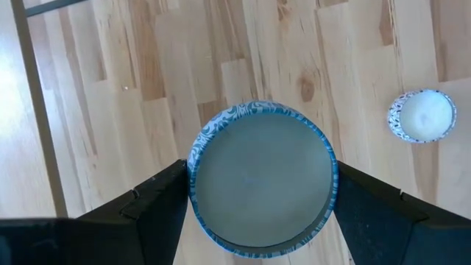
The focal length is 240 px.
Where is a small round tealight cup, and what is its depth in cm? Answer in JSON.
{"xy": [422, 110], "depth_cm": 27.0}
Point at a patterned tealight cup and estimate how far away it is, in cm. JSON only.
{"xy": [263, 172], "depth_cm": 9.8}
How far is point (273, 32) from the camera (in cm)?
31.8
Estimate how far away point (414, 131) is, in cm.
27.2
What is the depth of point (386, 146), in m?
0.307
